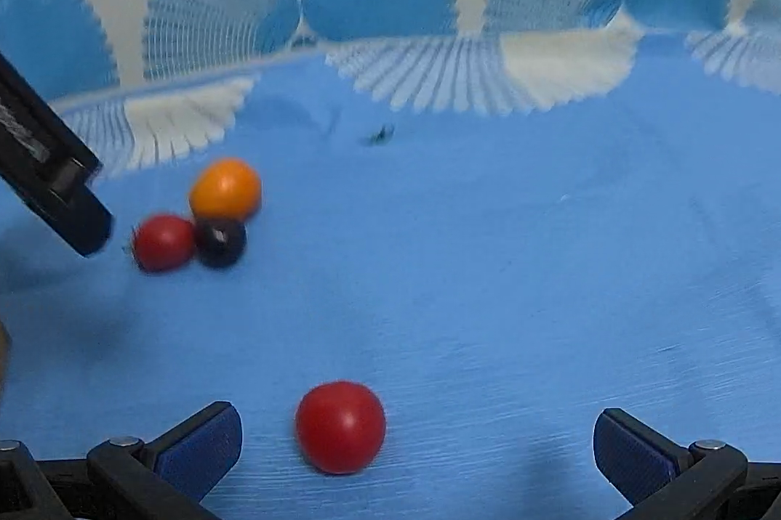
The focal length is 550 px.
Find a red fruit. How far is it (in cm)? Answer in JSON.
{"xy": [341, 424], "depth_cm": 17.4}
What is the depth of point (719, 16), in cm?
46.2
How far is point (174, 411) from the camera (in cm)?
20.5
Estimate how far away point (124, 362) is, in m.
0.227
